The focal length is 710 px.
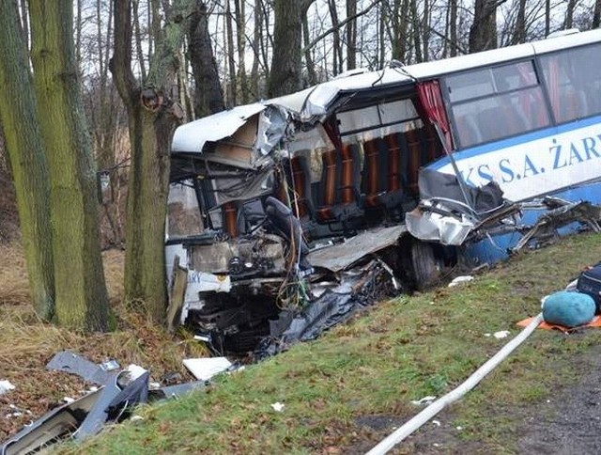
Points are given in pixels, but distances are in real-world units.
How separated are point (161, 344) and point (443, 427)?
197 inches

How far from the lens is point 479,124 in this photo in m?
9.29

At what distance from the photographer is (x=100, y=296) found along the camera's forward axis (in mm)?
7980

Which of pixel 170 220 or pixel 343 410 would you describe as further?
pixel 170 220

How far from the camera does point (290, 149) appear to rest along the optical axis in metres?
9.56

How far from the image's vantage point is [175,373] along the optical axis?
292 inches

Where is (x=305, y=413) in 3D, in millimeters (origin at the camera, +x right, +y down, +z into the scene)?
(29, 1038, 3994)

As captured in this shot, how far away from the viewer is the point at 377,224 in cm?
1052

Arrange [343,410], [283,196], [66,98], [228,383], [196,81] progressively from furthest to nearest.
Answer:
1. [196,81]
2. [283,196]
3. [66,98]
4. [228,383]
5. [343,410]

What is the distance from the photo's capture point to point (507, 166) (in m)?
9.16

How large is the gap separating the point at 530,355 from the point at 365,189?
20.6 ft

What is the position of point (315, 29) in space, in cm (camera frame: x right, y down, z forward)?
(64, -823, 2970)

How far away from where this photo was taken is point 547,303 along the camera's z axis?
5047mm

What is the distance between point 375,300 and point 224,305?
1.80 m

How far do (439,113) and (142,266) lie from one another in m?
4.20

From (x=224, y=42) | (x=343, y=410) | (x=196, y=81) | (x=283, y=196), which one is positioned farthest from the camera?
(x=224, y=42)

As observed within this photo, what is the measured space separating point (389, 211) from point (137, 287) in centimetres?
391

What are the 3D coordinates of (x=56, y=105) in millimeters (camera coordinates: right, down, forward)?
(-2577, -1286, 7547)

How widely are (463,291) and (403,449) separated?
3.40m

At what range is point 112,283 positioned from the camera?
9.91 m

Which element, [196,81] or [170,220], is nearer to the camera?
[170,220]

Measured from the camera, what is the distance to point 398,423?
375cm

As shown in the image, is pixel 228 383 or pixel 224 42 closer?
pixel 228 383
